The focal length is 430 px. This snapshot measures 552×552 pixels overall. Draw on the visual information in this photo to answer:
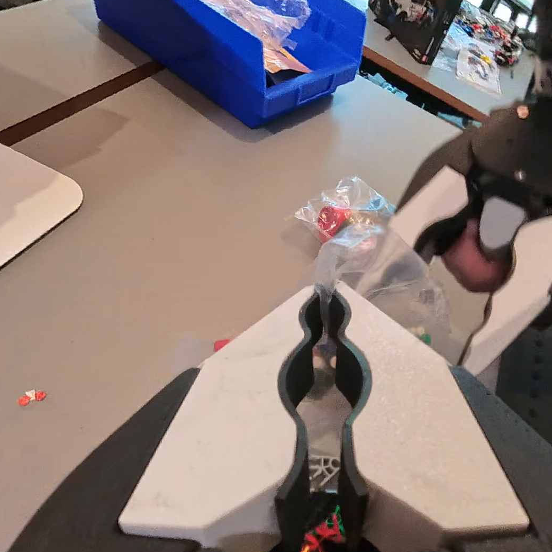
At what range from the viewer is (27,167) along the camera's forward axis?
42.2cm

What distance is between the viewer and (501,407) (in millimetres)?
76

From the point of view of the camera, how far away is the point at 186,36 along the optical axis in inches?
21.04

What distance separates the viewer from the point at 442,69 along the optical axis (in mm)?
1725

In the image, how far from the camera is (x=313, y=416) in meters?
0.32

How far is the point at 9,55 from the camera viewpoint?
1.748 feet

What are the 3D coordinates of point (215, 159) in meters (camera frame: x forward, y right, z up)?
(0.496, -0.058, 0.121)

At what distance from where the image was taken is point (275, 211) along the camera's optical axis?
0.46 metres

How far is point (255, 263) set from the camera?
0.41 m

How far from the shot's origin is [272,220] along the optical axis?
0.45 meters
